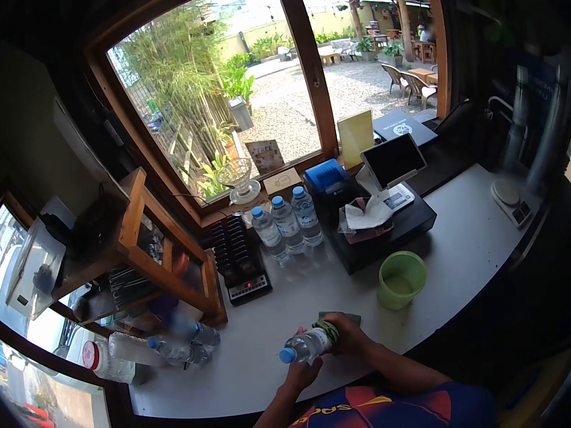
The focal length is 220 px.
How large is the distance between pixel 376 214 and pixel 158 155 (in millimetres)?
766

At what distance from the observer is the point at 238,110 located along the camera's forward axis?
3.779 metres

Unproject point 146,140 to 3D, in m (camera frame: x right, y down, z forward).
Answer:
(-0.486, -0.255, 0.627)

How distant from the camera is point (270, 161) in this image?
989 millimetres

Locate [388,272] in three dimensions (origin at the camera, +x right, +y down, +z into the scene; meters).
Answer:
(0.295, 0.169, 0.563)

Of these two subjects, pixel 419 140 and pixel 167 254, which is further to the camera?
pixel 419 140

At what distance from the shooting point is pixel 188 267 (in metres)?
0.662

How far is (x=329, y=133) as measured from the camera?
85.3cm

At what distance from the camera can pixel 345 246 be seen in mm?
621

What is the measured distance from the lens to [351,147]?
2.424 ft

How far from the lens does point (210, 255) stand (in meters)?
0.809

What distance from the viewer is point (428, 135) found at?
0.817m

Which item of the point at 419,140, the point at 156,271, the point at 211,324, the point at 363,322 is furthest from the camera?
the point at 419,140

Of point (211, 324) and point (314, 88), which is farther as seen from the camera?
point (314, 88)

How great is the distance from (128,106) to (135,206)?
37.9 centimetres

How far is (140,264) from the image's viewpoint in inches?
15.58

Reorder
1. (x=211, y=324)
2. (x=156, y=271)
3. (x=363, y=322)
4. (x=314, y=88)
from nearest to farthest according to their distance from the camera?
(x=156, y=271)
(x=363, y=322)
(x=211, y=324)
(x=314, y=88)

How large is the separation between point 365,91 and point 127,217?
4.828m

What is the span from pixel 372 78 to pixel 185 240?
5.747 meters

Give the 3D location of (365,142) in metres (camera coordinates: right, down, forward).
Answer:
(0.294, -0.261, 0.741)

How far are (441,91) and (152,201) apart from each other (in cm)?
142.4

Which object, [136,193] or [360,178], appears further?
[360,178]

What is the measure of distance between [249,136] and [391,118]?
131.63 inches
